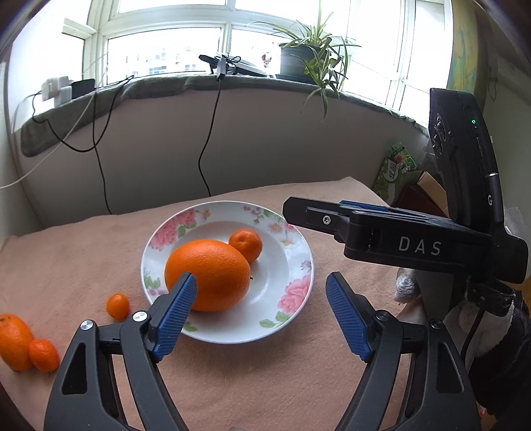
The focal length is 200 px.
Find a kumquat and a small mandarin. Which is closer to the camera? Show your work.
Kumquat: pixel (118, 305), depth: about 15.3 cm
Small mandarin: pixel (246, 244), depth: about 21.5 cm
Comparison: 15.3 < 21.5
Closer to the camera: kumquat
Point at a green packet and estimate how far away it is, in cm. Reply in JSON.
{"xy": [393, 169], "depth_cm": 66.8}
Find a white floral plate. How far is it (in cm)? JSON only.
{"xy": [295, 265], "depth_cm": 21.3}
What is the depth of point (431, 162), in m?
0.816
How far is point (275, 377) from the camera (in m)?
0.138
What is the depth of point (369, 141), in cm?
60.7
